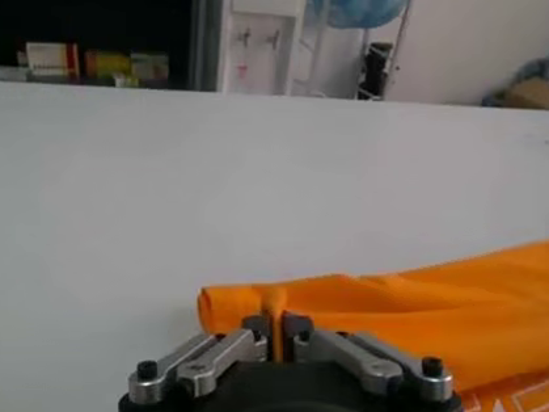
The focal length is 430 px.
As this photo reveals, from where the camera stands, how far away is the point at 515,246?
0.407 meters

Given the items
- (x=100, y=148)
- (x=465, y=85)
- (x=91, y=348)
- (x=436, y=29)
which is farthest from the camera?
(x=465, y=85)

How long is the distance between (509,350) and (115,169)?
359mm

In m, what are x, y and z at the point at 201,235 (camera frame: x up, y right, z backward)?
(-0.024, -0.060, -0.349)

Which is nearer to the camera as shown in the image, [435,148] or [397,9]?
[435,148]

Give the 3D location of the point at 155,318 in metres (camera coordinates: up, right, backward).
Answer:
(-0.071, -0.076, -0.269)

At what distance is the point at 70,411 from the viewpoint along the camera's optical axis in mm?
209

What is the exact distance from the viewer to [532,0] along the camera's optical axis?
7.151 ft

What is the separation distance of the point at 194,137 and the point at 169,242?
8.03 inches

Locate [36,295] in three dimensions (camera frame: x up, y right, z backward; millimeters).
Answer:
(-58, -154, -268)

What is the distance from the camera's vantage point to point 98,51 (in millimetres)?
1685

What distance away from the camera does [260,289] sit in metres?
0.280

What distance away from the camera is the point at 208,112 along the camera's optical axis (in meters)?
0.576

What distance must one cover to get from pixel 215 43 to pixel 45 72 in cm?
65.6

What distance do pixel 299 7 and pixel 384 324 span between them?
144.2 centimetres

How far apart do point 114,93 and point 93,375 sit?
1.493 feet

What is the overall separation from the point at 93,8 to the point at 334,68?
3.494ft

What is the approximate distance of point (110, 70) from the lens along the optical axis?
5.470 feet

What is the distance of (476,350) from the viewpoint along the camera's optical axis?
269mm

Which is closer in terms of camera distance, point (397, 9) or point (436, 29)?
point (397, 9)

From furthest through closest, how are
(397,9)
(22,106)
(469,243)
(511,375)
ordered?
(397,9)
(22,106)
(469,243)
(511,375)

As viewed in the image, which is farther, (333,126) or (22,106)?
(333,126)

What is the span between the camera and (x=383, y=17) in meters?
1.583
